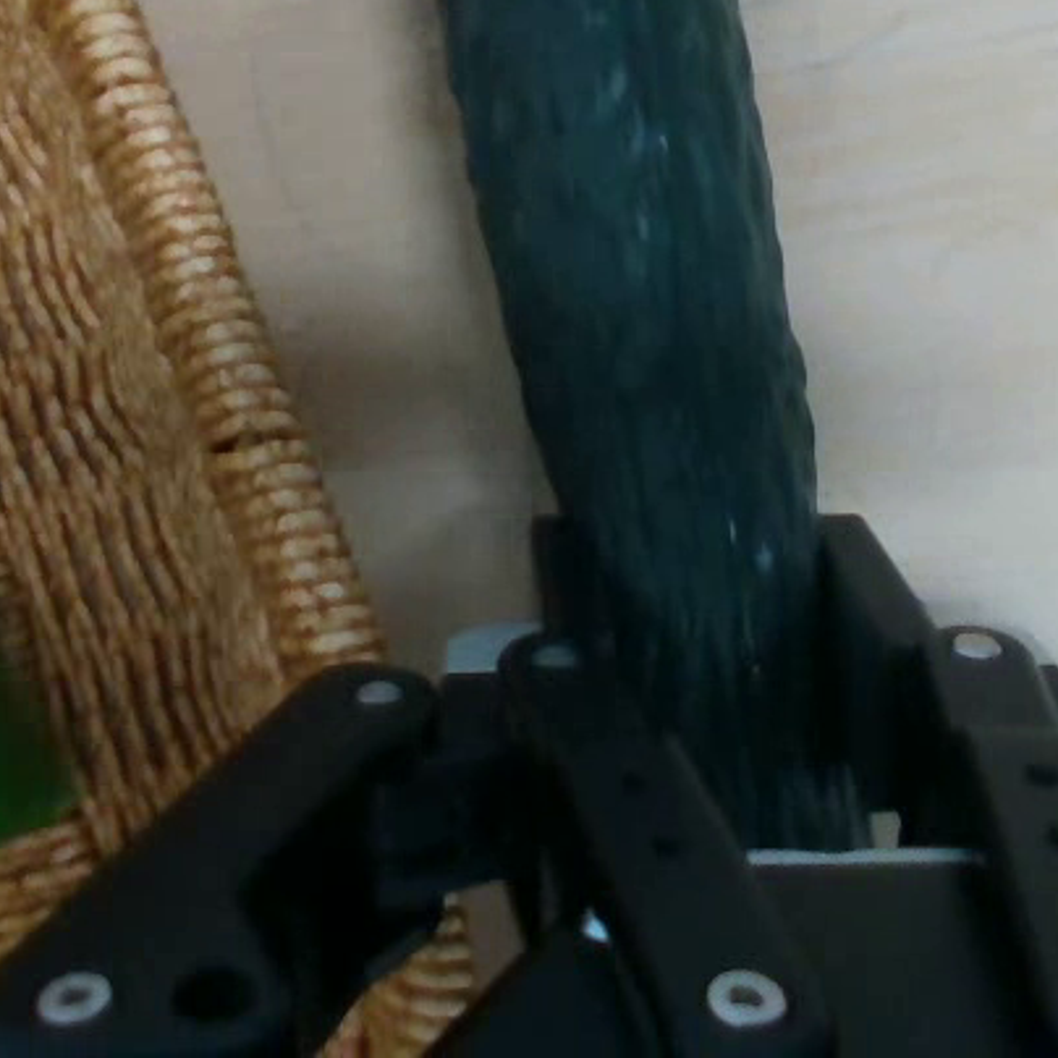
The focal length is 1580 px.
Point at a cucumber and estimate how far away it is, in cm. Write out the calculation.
Position in the image: (632, 273)
Edges: (512, 347), (784, 291)
Apparent size = sqrt((784 - 512)**2 + (347 - 291)**2) = 278 px
Physical size ~ 3.1 cm
Distance = focal length * physical size / apparent size = 1580 * 3.1 / 278 = 17.6 cm
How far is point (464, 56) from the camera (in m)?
0.182
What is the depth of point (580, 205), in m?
0.174
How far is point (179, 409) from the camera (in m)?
0.215
